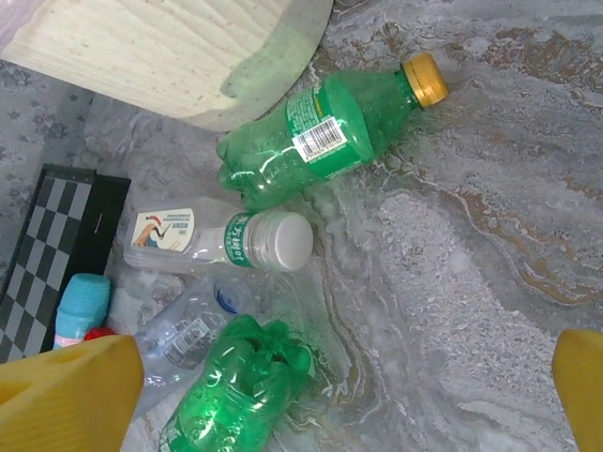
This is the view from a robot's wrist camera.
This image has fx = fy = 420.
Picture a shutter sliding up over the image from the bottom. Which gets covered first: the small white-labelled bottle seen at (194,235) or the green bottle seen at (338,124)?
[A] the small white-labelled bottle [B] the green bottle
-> [A] the small white-labelled bottle
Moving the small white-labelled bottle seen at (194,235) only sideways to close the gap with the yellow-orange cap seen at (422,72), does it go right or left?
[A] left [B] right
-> [B] right
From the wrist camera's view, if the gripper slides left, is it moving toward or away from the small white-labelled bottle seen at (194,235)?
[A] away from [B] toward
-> [B] toward
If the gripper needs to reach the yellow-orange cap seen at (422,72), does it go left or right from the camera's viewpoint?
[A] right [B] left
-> [A] right
